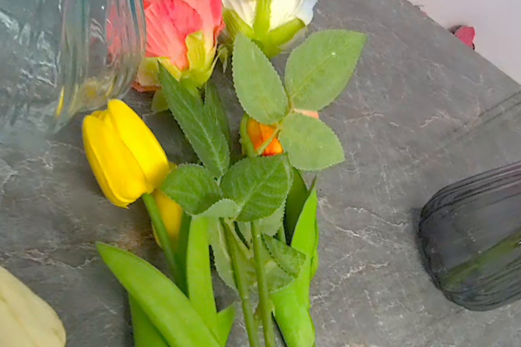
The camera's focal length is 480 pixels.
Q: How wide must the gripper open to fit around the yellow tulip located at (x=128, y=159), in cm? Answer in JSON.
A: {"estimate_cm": 3.2}
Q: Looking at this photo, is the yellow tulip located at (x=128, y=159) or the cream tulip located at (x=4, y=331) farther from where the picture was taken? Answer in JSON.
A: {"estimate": "yellow tulip"}
